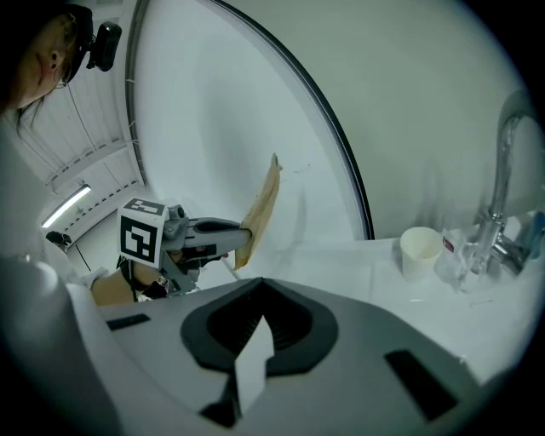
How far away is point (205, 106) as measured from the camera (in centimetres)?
30.7

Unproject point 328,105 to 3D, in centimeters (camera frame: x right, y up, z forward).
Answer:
(14.7, 28.6, 25.3)

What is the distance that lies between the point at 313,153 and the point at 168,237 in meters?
0.281

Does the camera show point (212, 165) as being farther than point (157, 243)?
Yes

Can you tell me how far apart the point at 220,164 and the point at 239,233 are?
32.8 cm

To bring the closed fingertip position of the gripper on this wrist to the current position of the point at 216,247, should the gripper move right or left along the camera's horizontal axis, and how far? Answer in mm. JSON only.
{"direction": "left", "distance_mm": 71}

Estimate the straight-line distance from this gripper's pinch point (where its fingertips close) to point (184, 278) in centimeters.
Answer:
14.0

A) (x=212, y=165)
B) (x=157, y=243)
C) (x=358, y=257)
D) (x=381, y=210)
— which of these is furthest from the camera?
(x=212, y=165)

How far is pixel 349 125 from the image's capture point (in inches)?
10.19

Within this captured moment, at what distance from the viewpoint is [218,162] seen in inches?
16.26

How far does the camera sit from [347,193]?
0.267m

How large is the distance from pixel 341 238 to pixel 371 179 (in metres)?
0.186

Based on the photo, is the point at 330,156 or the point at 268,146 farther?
the point at 268,146

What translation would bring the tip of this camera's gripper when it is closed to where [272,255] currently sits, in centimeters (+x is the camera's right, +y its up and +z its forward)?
(1.5, -11.2, 42.0)

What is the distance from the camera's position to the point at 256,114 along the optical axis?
0.248 metres

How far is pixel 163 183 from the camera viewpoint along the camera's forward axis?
1109 millimetres

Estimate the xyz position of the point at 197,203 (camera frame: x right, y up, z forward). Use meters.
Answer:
(-0.451, 0.078, 0.733)

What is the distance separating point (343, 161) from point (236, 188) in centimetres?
34.4

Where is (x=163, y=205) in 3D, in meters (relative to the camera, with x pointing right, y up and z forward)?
(-0.166, 0.017, 0.164)

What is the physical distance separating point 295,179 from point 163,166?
119.5cm

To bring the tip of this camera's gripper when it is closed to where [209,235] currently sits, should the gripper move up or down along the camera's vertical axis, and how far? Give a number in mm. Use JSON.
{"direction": "up", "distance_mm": 25}

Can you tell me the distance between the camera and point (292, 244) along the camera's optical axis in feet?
1.336

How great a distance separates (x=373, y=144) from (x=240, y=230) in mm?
373

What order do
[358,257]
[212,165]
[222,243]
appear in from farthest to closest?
[212,165] > [358,257] > [222,243]

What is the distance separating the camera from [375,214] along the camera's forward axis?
1.087 ft

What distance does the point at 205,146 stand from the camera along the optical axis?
1.344ft
